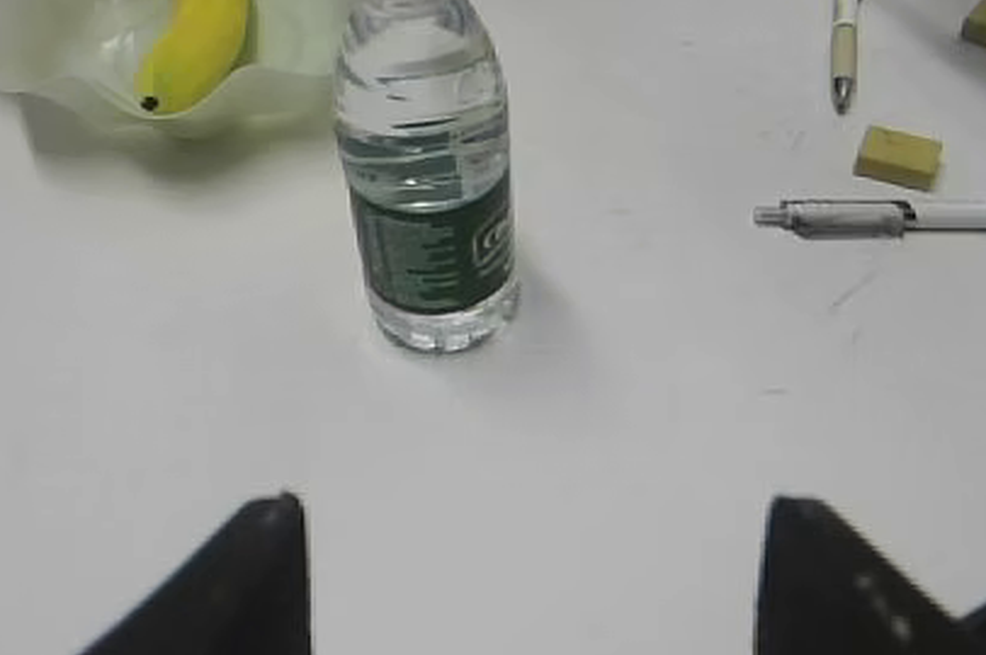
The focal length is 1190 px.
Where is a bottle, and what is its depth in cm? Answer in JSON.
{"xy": [418, 76], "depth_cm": 36.7}
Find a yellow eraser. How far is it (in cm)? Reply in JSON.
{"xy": [899, 158], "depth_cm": 49.8}
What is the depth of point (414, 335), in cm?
44.6
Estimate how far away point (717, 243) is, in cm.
48.5
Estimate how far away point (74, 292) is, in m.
0.483
